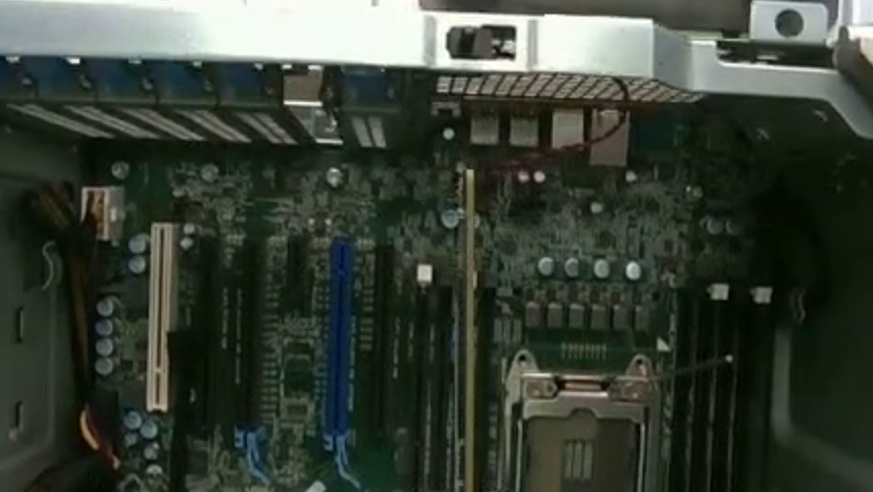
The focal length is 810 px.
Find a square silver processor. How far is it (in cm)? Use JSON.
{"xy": [582, 429], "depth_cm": 38.3}
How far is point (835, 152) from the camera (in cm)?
29.1
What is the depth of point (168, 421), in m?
0.380
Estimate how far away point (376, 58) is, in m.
0.228
